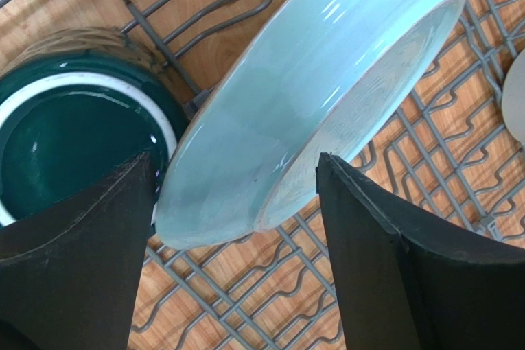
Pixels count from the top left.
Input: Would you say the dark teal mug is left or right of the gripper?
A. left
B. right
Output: A. left
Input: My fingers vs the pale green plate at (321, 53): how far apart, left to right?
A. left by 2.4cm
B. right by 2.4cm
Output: B. right by 2.4cm
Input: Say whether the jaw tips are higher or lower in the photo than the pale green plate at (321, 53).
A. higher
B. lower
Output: B. lower
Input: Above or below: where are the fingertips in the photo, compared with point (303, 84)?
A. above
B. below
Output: B. below
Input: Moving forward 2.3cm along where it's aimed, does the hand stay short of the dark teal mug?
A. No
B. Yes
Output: A. No
